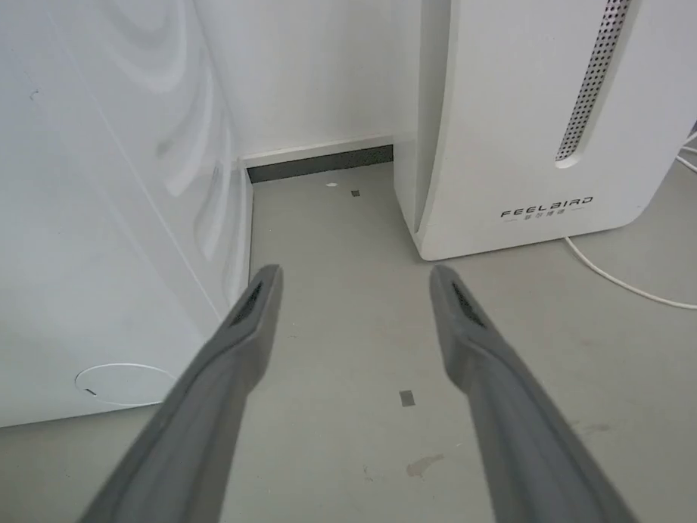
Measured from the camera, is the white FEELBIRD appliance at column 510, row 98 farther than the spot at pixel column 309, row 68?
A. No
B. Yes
A
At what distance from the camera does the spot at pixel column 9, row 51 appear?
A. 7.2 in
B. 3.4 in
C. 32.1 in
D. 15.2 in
A
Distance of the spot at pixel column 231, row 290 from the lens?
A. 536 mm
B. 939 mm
A
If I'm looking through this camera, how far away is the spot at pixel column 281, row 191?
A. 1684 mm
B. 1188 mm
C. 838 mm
C
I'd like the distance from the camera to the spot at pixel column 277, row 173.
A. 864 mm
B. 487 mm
A
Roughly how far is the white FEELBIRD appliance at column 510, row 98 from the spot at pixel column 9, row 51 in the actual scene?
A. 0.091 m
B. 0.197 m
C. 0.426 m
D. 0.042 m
C
